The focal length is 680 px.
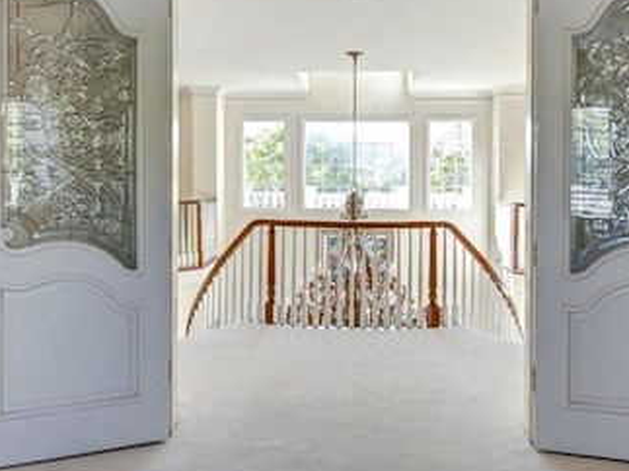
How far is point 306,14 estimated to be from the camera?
5707mm

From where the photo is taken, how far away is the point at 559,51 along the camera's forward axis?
3.06 m

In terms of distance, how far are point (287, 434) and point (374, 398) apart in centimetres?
77

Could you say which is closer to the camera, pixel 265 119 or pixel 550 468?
pixel 550 468

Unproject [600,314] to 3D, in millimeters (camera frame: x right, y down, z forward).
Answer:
(1287, 353, 3025)

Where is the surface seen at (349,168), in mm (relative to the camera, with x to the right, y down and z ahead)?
(549, -1037, 10488)

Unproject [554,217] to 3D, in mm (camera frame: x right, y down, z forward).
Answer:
(1098, -85, 3085)

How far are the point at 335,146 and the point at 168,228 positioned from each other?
742cm

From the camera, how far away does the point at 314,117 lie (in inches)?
411

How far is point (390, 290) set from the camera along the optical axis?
6.42 m

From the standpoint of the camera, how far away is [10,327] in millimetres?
2972

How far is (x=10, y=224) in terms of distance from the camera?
2.98m

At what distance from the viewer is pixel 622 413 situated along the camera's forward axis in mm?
2989

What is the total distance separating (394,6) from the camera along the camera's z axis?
5367 mm

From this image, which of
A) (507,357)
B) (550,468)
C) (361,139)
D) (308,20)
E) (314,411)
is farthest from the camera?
(361,139)

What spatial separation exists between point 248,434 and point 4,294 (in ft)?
4.23

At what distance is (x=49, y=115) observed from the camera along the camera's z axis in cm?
306

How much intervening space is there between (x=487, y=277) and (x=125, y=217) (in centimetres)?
385

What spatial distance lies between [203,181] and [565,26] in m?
7.57

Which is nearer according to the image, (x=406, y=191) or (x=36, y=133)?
(x=36, y=133)

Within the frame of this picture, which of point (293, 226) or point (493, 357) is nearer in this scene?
point (493, 357)

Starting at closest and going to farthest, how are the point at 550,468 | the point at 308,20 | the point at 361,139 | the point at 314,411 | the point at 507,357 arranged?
the point at 550,468, the point at 314,411, the point at 507,357, the point at 308,20, the point at 361,139

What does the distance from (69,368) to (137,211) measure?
0.76 meters
